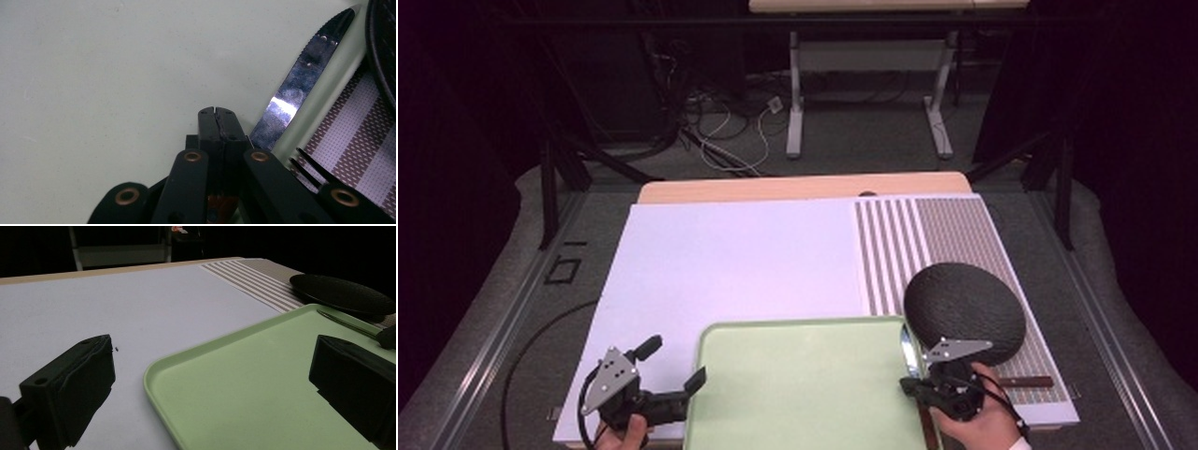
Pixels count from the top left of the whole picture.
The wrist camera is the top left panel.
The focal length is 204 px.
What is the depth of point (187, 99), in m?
0.125
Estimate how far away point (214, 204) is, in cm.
7.8
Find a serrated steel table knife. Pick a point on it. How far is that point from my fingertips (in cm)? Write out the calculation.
Where the fingertips would meet: pixel (213, 123), depth ~ 11.2 cm
Serrated steel table knife: pixel (298, 88), depth ~ 10.8 cm
Forward = object depth - fingertip depth = 10.8 - 11.2 = -0.4 cm
Right of the fingertips ~ 4.5 cm
Down from the fingertips ~ -1.9 cm
Straight-line distance = sqrt(forward**2 + right**2 + down**2) = sqrt((-0.4)**2 + 4.5**2 + (-1.9)**2) = 4.9 cm
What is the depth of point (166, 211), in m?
0.047
